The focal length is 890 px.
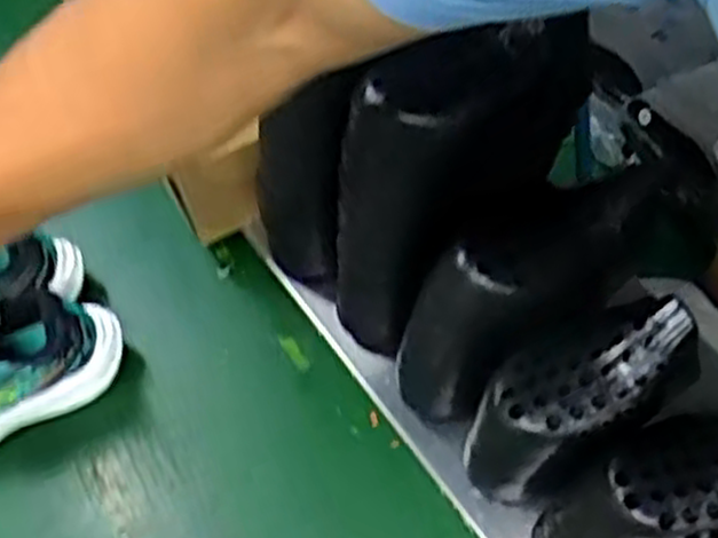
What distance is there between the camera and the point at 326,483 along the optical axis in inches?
26.56

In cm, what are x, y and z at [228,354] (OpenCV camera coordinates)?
(-11.2, 7.3, 76.7)

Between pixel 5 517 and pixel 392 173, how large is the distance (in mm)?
407

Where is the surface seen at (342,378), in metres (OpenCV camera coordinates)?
(-0.013, 0.090, 0.730)

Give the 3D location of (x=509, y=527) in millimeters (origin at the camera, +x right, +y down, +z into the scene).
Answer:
(102, 176, 600)

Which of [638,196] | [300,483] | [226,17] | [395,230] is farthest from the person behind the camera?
[300,483]

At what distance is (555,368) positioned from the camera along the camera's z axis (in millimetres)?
518

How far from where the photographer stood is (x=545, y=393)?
1.669 ft

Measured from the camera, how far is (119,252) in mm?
799

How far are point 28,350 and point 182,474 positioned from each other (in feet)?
0.583

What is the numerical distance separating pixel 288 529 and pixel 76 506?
0.171m

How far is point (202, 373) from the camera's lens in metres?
0.757

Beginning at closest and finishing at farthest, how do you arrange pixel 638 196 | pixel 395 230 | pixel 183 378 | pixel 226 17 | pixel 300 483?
pixel 226 17 → pixel 638 196 → pixel 395 230 → pixel 300 483 → pixel 183 378

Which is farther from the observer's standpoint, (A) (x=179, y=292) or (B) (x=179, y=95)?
(A) (x=179, y=292)

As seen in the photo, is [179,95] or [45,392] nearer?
[179,95]

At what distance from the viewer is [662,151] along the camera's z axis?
1587 mm

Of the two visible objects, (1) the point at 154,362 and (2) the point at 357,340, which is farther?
(1) the point at 154,362

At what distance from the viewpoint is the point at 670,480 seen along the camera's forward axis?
0.478m

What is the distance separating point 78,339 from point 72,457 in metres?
0.097

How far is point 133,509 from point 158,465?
3.8cm

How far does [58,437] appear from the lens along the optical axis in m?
0.733

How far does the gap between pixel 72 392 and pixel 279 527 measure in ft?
0.691

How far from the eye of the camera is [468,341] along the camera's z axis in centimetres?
56.8
